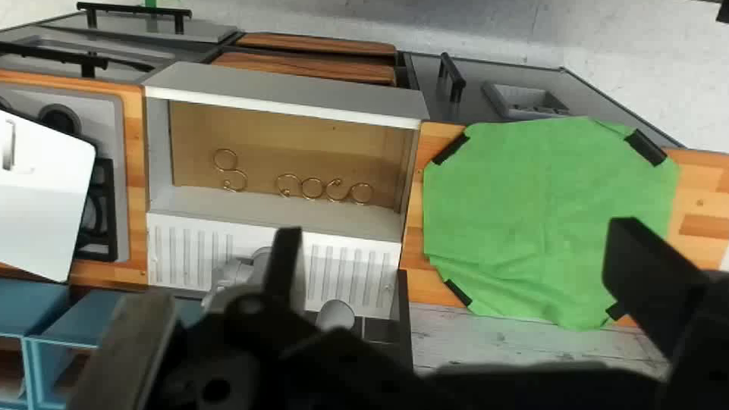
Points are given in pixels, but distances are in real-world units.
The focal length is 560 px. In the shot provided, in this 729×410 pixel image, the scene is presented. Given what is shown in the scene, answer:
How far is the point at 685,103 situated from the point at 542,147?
0.734 m

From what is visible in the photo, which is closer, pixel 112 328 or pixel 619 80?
pixel 112 328

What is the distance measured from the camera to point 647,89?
1.173 metres

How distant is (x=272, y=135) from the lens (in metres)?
0.758

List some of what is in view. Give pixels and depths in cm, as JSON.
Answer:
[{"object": "flat black strip", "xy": [645, 147], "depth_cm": 65.0}, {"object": "orange-brown wooden countertop", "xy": [714, 189], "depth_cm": 68.5}]

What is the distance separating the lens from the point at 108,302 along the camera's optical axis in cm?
76.6

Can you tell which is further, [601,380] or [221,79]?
[221,79]

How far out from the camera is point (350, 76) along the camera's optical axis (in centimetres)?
88.7

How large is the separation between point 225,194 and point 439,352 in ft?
1.184

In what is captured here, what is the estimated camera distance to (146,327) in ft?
0.344

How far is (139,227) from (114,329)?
2.219 ft

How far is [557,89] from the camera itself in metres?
0.909

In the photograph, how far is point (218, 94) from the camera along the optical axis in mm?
680

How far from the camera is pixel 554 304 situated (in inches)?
28.79

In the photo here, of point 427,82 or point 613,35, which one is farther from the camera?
point 613,35

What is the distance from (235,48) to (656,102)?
883mm

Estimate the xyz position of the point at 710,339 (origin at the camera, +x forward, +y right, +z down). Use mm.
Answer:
(94, 58, 23)

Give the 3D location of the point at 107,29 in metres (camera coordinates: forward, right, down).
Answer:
(1.004, -0.467, -0.320)
